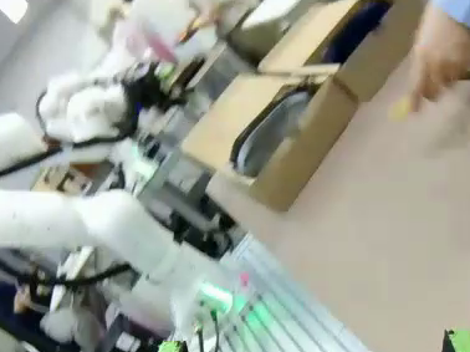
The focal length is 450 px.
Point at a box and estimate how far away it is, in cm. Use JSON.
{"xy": [284, 177], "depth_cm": 79.0}
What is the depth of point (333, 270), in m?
0.628
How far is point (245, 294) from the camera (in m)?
1.027
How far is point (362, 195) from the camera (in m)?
0.672
